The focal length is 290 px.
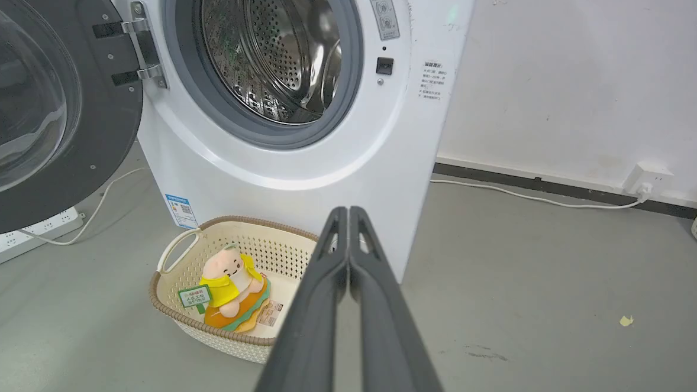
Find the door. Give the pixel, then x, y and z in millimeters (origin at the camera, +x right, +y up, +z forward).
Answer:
[35,106], at (-446, 128, 384)

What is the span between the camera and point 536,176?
962mm

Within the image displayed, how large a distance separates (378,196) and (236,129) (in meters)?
0.293

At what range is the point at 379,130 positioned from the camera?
1.516 feet

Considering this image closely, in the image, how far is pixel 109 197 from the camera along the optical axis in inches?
35.58

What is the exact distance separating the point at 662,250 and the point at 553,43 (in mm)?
654

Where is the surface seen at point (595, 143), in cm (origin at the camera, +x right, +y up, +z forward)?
(73.6, 15.5, 86.6)

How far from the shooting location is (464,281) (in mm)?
704

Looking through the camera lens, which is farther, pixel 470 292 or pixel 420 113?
pixel 470 292

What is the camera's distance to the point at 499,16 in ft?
2.468

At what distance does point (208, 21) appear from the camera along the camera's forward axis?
0.527m

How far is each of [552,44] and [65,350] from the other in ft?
4.304

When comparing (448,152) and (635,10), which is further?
(448,152)

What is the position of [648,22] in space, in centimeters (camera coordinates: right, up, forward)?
(71.9, 41.7, 67.2)

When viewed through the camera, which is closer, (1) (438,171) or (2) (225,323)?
(2) (225,323)

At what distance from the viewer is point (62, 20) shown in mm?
371

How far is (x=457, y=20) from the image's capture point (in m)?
0.337

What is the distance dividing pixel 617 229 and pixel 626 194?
0.136 meters

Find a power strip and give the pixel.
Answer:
(38, 229)
